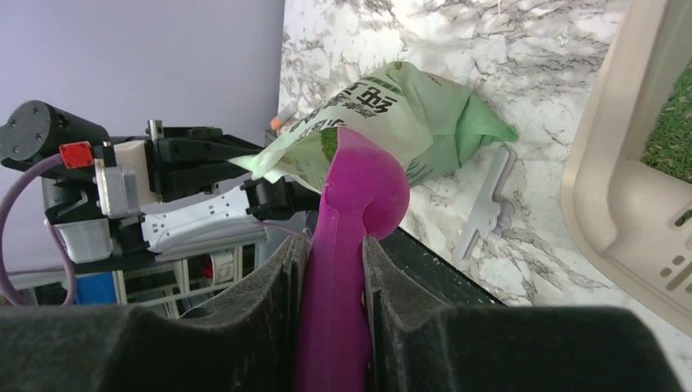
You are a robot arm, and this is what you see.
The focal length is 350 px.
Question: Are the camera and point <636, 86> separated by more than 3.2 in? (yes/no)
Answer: yes

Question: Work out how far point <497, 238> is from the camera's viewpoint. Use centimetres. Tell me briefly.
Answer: Point <497, 238> has a depth from the camera of 40 cm.

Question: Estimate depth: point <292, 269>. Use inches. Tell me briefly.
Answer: The range from the camera to point <292, 269> is 4 in.

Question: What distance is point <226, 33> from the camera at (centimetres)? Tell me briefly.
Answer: From where the picture was taken, point <226, 33> is about 77 cm away.

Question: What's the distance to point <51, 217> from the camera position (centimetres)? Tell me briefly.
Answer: In this image, the depth of point <51, 217> is roughly 40 cm.

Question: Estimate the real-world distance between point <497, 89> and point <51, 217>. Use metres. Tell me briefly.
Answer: Measured point to point, point <497, 89> and point <51, 217> are 0.52 m apart.

